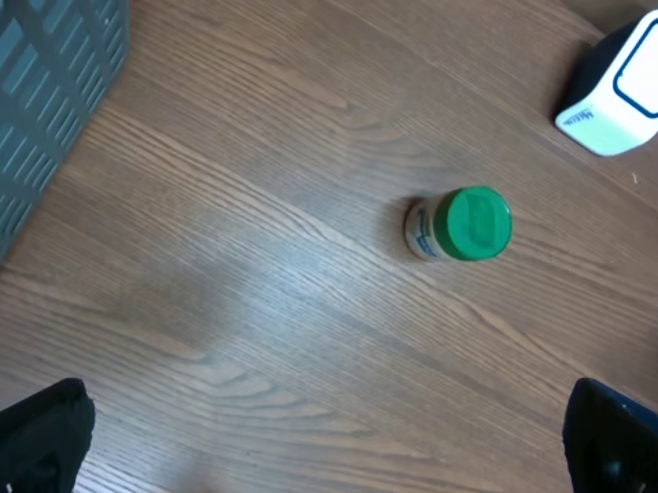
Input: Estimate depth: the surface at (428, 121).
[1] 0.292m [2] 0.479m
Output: [2]
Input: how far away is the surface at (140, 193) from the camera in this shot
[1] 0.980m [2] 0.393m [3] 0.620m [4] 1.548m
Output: [2]
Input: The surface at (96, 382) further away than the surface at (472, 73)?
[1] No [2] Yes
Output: [1]
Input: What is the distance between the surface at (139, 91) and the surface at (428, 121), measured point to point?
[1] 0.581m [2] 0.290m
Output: [2]
